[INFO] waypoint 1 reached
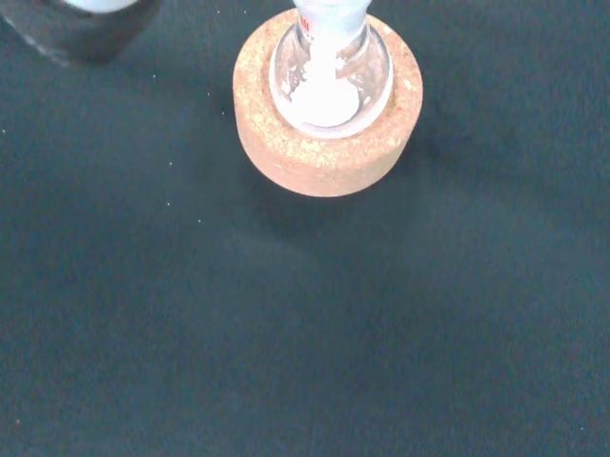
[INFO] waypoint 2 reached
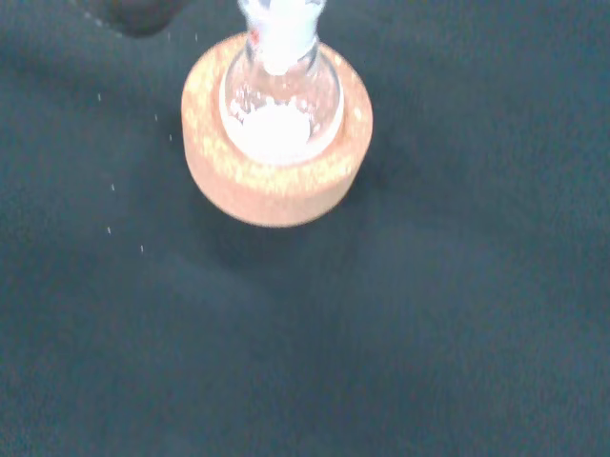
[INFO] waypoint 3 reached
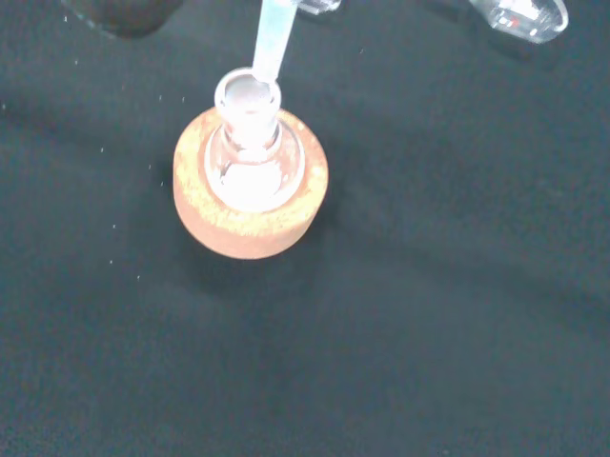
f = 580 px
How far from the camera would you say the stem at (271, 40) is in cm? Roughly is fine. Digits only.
23
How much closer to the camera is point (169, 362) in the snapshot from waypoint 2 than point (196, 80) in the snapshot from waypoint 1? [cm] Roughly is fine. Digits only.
5
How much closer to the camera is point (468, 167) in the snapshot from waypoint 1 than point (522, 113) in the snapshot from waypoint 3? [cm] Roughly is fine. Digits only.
13
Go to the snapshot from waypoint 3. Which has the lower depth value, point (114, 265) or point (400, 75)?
point (114, 265)
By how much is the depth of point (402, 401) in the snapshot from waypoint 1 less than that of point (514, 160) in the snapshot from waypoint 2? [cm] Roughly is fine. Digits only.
5
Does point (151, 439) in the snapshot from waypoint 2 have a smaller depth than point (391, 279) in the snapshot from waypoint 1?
yes
